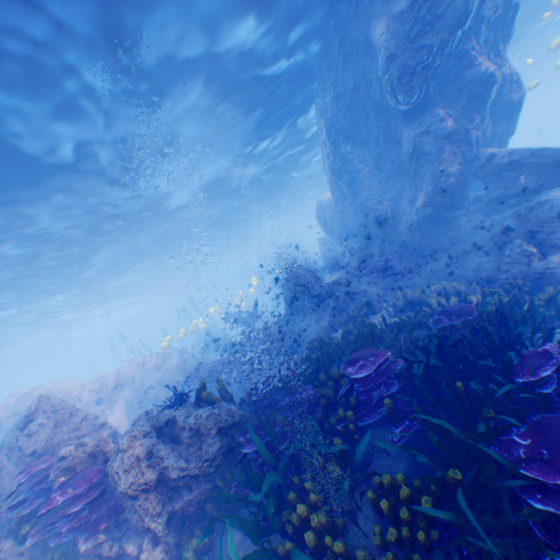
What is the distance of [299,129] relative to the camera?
18.4 m

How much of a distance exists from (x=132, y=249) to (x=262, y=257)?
92.7ft

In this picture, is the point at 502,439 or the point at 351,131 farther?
the point at 351,131

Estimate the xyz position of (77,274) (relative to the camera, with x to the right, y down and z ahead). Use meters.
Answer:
(-16.89, -0.47, 23.34)

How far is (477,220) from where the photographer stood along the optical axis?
11.1 metres

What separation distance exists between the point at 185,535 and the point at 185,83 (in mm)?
13252

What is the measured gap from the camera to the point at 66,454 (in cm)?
561

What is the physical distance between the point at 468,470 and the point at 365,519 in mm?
1554

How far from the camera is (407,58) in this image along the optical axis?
920cm

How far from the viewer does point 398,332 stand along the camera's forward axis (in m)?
8.54

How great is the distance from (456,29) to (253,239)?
129ft

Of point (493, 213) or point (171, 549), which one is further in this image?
point (493, 213)

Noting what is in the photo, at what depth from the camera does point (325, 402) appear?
19.2ft

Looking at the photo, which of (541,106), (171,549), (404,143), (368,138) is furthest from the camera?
(541,106)

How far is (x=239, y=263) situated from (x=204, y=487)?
212 ft

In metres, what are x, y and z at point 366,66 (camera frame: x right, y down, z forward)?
(3.45, -8.56, 11.20)

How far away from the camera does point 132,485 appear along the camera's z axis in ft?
15.5

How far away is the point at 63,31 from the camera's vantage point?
281 inches

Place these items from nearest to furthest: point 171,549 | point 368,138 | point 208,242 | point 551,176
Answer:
point 171,549
point 551,176
point 368,138
point 208,242

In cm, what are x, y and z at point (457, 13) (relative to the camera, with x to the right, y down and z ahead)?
(552, -830, 873)

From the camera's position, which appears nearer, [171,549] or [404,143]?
[171,549]

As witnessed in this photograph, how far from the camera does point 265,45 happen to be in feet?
34.9

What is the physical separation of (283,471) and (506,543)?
9.21ft
